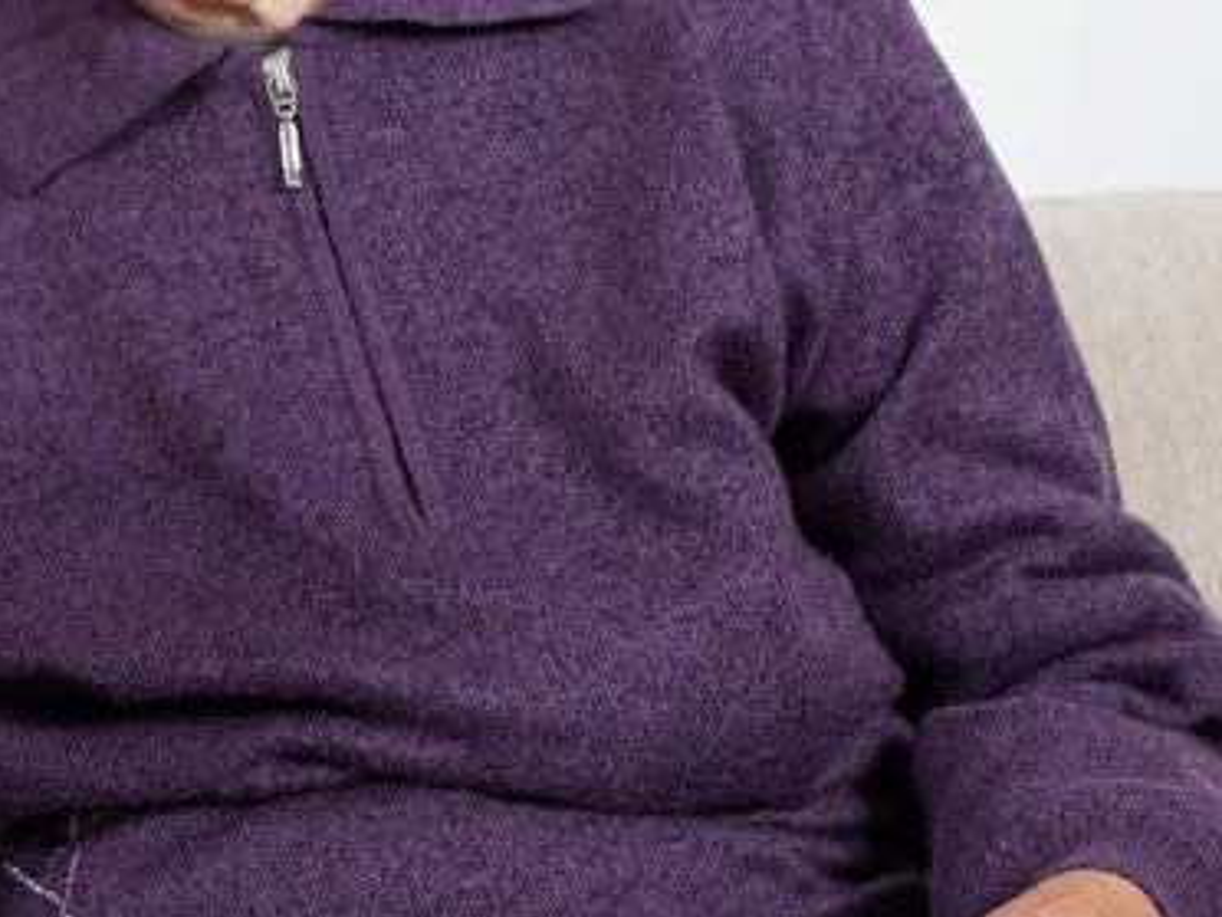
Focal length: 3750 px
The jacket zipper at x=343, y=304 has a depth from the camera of 1091 mm.
